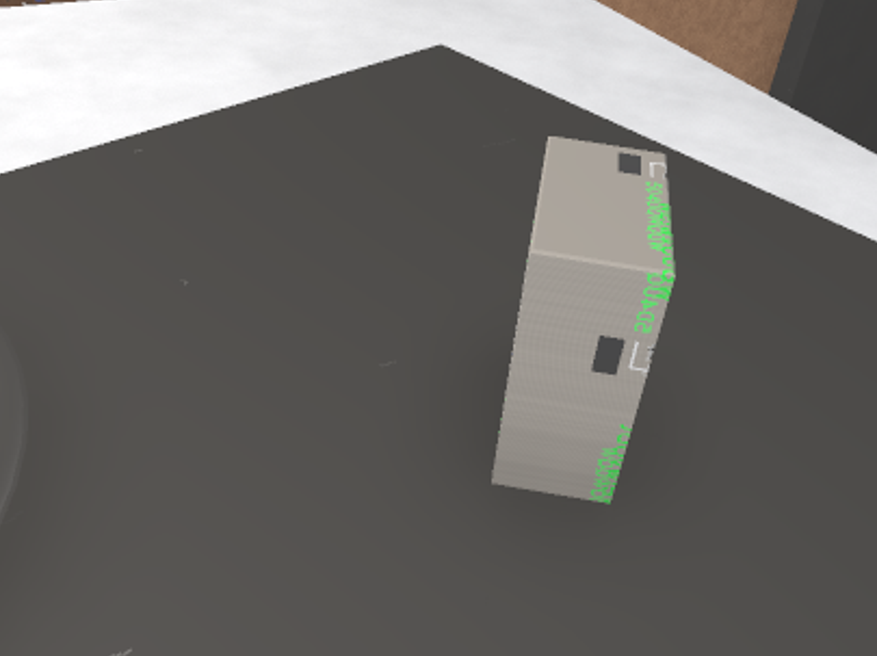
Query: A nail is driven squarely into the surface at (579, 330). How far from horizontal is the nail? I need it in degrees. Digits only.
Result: 0
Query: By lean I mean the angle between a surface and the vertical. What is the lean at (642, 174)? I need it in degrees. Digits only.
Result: 90
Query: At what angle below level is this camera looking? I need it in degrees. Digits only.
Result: 38
